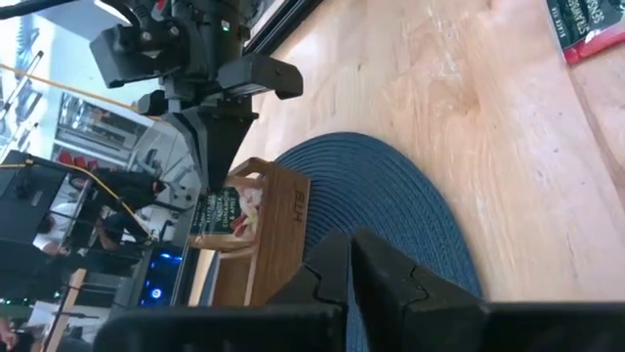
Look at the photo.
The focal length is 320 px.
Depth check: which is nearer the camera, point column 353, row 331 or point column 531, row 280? I'd say point column 531, row 280.
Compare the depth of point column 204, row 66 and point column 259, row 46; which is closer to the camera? Closer: point column 204, row 66
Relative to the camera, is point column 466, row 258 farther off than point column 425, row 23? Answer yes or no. no
